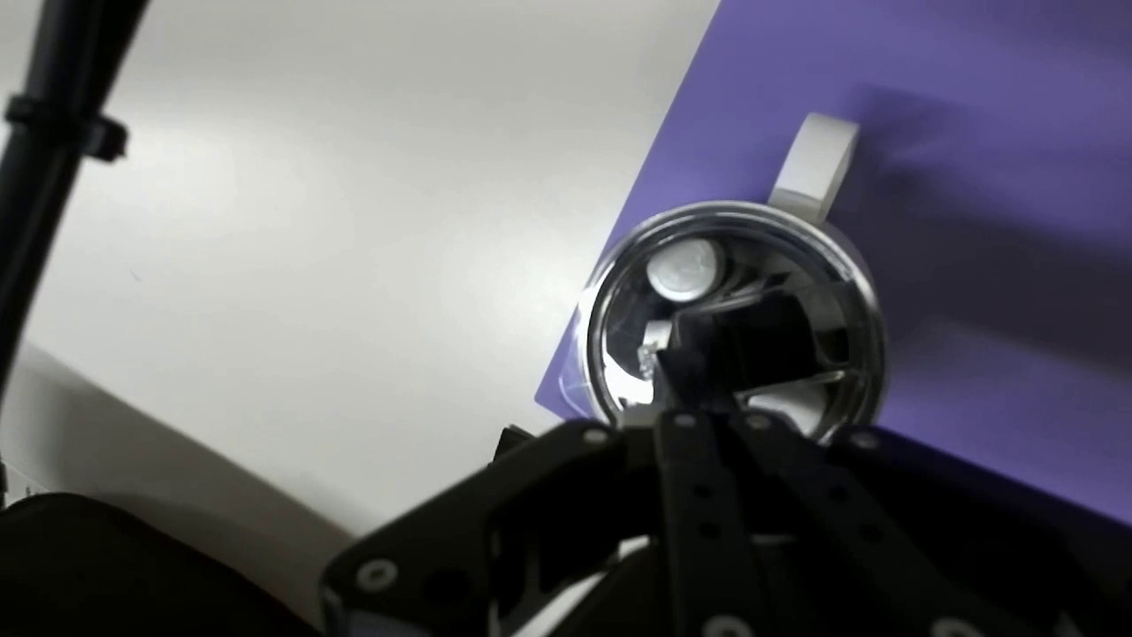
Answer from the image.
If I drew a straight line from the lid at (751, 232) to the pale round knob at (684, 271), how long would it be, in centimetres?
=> approximately 2.1 cm
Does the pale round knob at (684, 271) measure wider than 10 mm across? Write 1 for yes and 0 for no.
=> 1
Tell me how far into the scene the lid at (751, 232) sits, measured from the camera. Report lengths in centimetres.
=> approximately 17.6 cm
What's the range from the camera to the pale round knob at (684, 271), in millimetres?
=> approximately 185 mm
